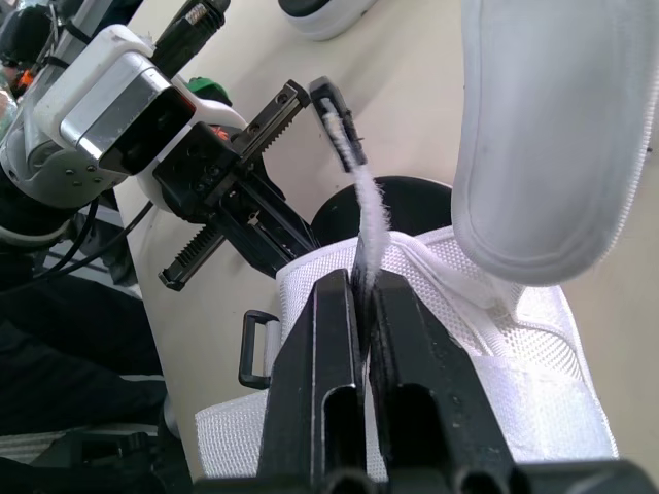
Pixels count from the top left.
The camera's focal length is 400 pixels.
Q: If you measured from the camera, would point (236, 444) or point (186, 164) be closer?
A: Point (236, 444), by the look of it.
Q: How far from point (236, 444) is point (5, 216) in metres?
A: Close to 0.231 meters.
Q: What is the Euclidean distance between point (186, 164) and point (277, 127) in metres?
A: About 0.043 meters, straight-line.
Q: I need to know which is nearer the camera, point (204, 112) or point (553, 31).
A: Looks like point (553, 31).
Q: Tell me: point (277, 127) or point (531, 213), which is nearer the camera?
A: Point (531, 213) is closer to the camera.
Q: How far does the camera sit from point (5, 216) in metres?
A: It's about 0.249 meters away.
